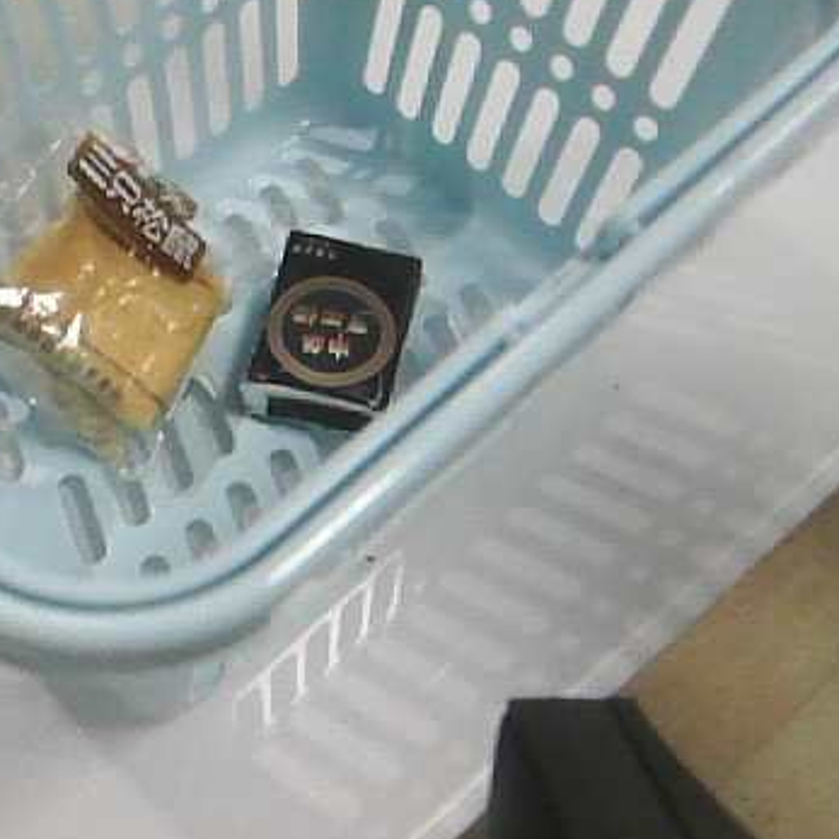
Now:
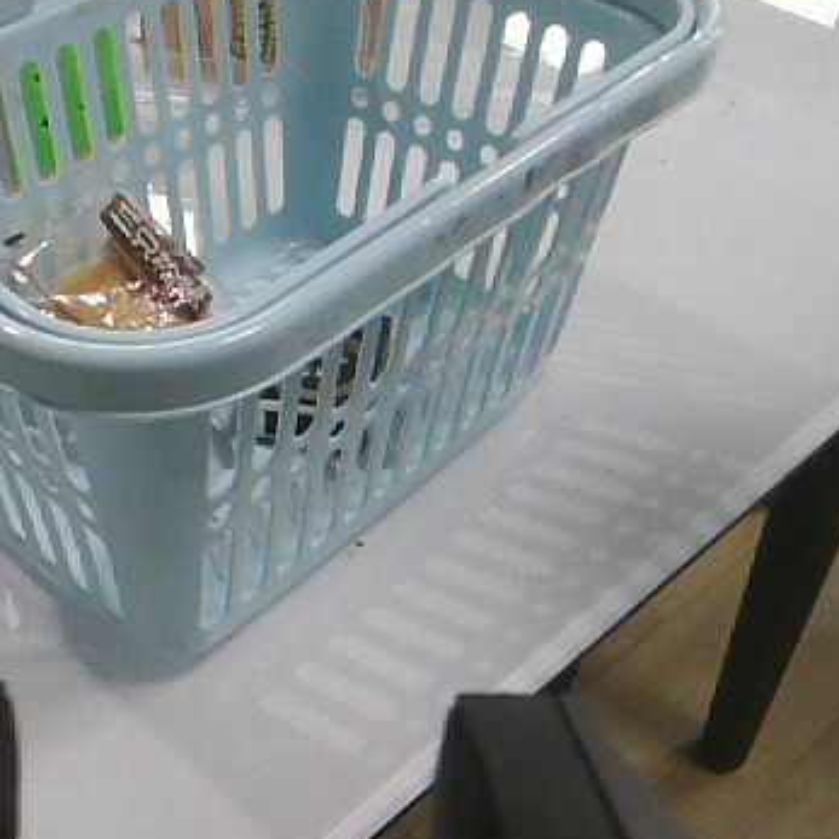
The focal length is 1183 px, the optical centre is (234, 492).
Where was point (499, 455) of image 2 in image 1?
[534, 434]
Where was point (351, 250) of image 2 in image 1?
[387, 438]
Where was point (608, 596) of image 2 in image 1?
[643, 627]
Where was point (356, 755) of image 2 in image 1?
[356, 829]
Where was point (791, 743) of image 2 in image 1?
hidden
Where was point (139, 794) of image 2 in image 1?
out of view
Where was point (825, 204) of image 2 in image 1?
out of view
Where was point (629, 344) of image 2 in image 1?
[698, 274]
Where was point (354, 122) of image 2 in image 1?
out of view
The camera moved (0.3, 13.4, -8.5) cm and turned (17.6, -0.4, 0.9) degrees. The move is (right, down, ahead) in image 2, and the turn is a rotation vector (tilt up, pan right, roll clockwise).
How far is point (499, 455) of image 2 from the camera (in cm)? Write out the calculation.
Match in image 1: (534, 434)
Lens distortion: small
Without the rotation = (534, 434) rotated by (-17.6, 0.4, -0.9) degrees = (555, 800)
Parallax in y = 800 - 455 = 345 px
Pixels from centre = 800 - 492 = 308 px
Depth = (focal length · move down - pixels from centre · move ahead) / parallax = (1183 · 13.4 - 308 · (-8.5)) / 345 = (15852.2 - (-2618)) / 345 = 18470.2 / 345 = 53.5 cm
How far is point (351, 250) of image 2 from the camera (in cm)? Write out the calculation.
Match in image 1: (387, 438)
Lens distortion: small
Without the rotation = (387, 438) rotated by (-17.6, 0.4, -0.9) degrees = (403, 806)
Parallax in y = 806 - 250 = 556 px
Pixels from centre = 806 - 492 = 314 px
Depth = (focal length · move down - pixels from centre · move ahead) / parallax = (1183 · 13.4 - 314 · (-8.5)) / 556 = (15852.2 - (-2669)) / 556 = 18521.2 / 556 = 33.3 cm
